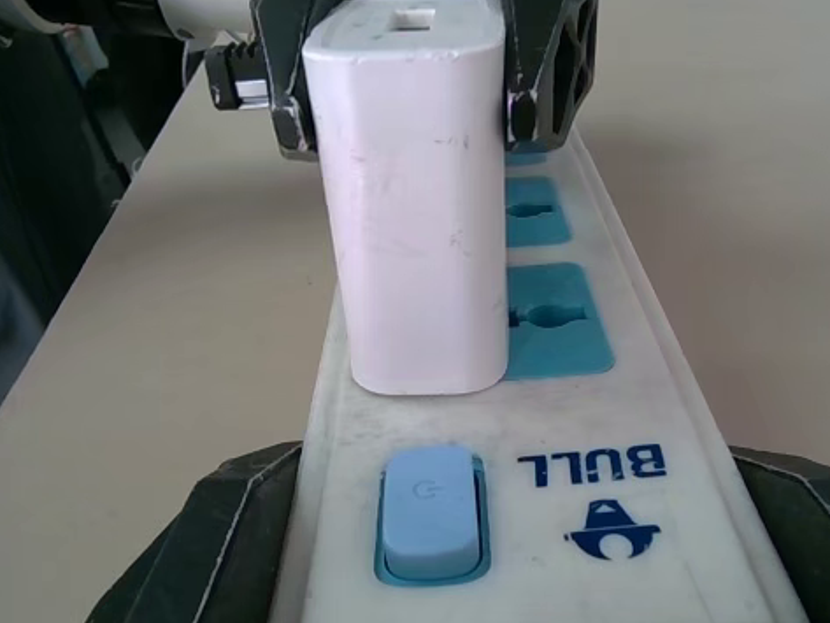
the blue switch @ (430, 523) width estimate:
1 centimetre.
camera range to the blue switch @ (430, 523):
8 centimetres.
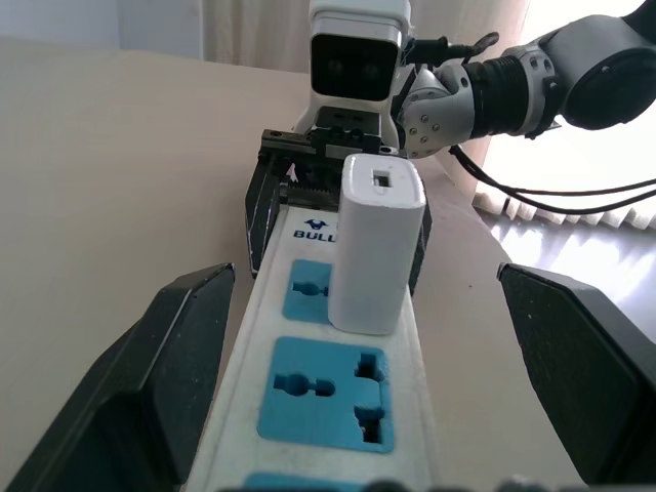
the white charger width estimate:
2 centimetres.
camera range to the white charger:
10 centimetres.
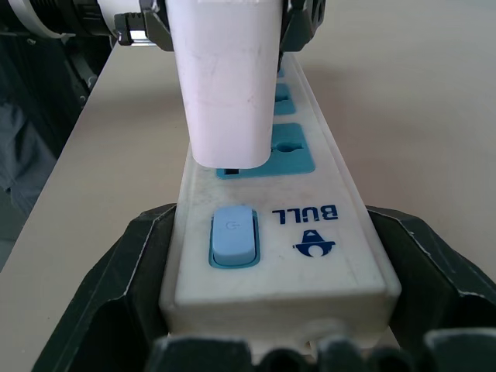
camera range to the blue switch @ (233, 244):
8 centimetres.
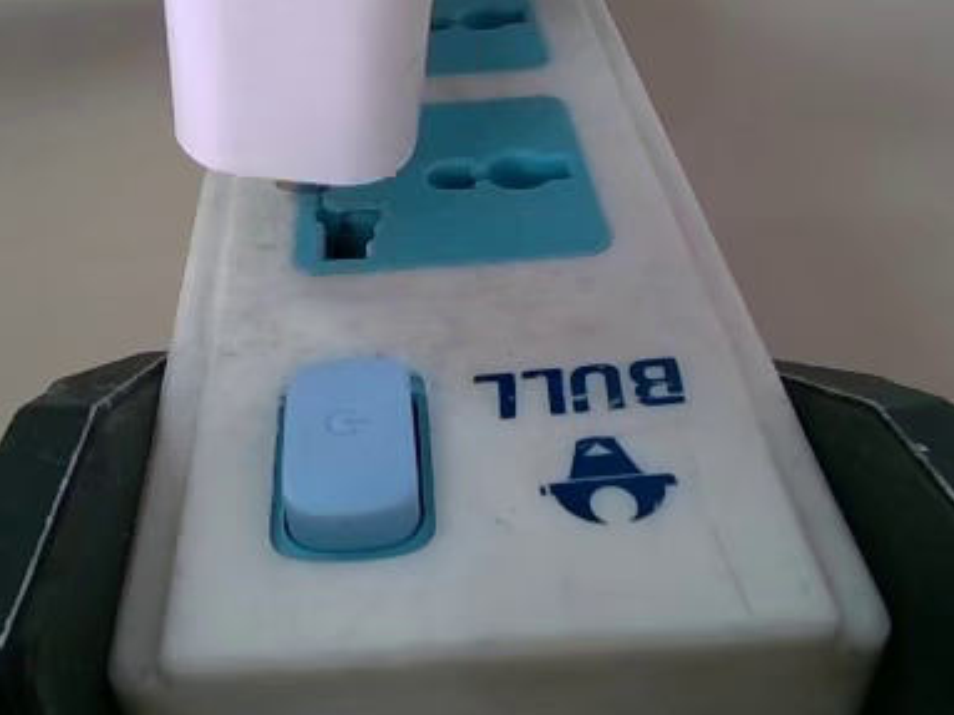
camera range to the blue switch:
7 centimetres.
